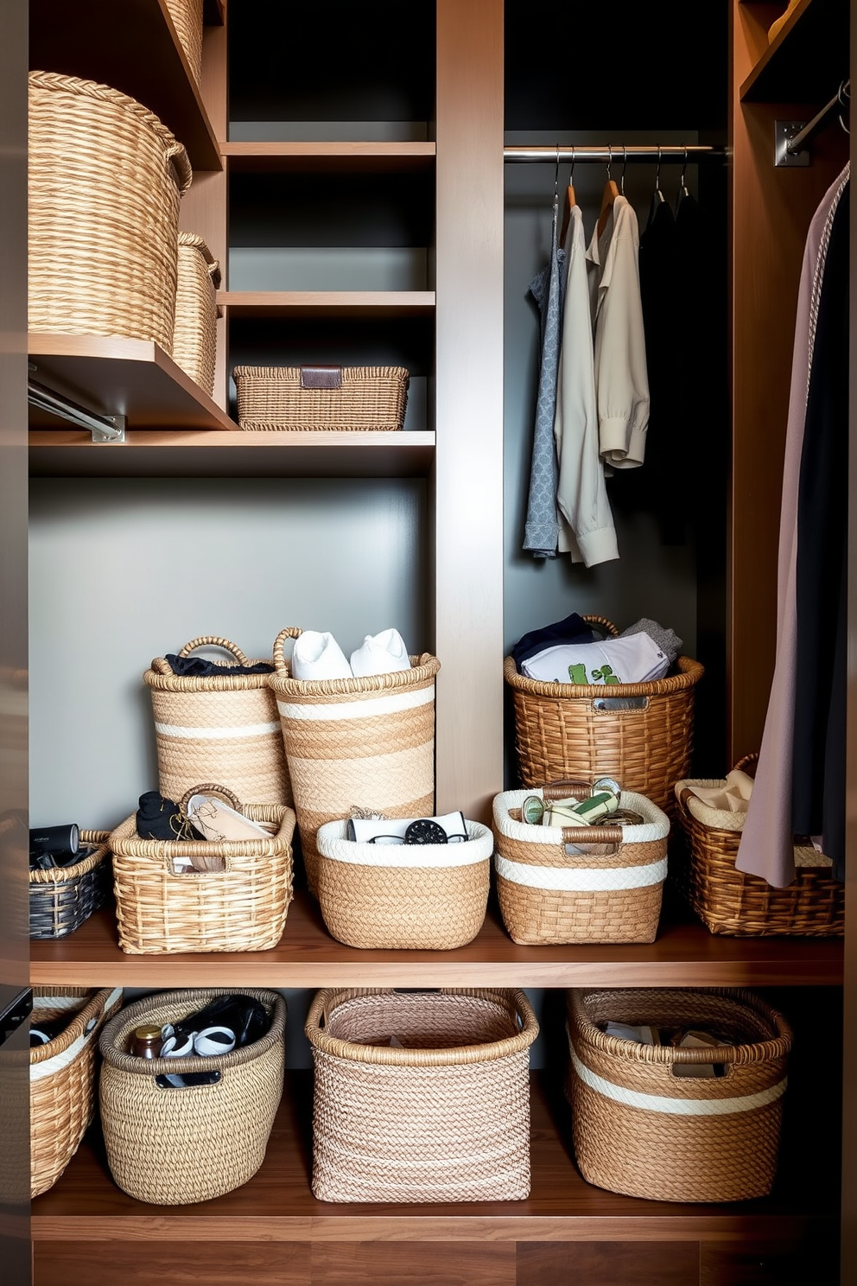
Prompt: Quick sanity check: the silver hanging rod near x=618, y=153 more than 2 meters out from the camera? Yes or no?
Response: Yes

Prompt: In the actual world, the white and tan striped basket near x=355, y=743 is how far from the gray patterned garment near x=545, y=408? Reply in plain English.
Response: The distance separating the white and tan striped basket near x=355, y=743 and the gray patterned garment near x=545, y=408 is roughly 0.83 meters.

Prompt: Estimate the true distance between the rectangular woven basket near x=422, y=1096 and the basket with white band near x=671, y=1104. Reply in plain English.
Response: The estimated distance from the basket with white band near x=671, y=1104 to the rectangular woven basket near x=422, y=1096 is 0.44 meters.

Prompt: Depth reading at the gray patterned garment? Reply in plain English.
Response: From where the picture was taken, the gray patterned garment is about 2.63 meters away.

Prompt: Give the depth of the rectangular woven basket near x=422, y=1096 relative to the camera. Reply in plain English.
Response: The rectangular woven basket near x=422, y=1096 lies at roughly 2.21 meters from the camera.

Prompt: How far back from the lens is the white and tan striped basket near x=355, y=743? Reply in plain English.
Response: The white and tan striped basket near x=355, y=743 lies at roughly 2.31 meters from the camera.

